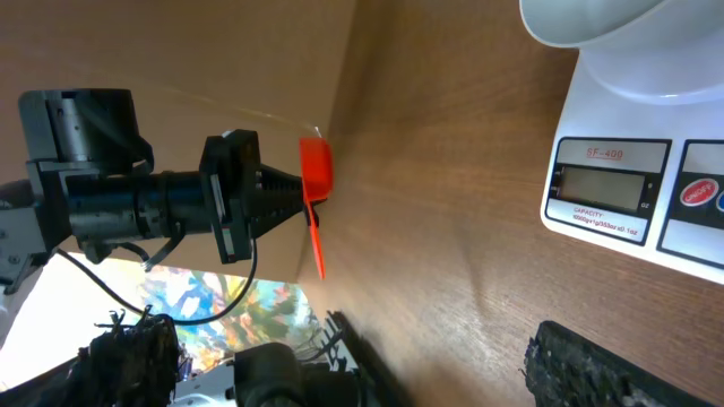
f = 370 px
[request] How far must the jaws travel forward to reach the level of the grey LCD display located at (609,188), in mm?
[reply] Along where the gripper points, the separation between its tips and the grey LCD display located at (609,188) is 124 mm.
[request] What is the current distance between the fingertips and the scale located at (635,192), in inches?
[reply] Measured from the fingertips, the scale located at (635,192) is 7.3 in away.
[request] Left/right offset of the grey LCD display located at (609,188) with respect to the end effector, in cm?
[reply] The left-right offset of the grey LCD display located at (609,188) with respect to the end effector is 14.3 cm to the right.
